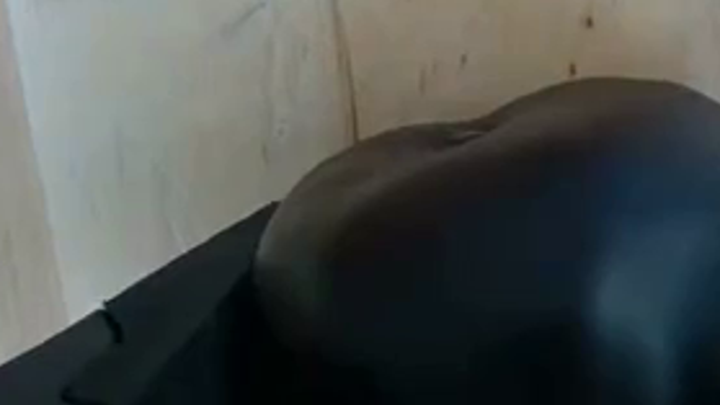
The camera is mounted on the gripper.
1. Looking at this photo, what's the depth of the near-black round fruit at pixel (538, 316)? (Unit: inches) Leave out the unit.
2.5
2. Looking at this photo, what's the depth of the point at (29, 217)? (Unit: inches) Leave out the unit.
4.8
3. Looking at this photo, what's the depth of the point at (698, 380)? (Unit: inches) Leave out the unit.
2.5
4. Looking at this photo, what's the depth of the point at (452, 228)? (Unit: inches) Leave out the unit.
2.7
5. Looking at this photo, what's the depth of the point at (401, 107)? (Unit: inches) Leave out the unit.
4.3
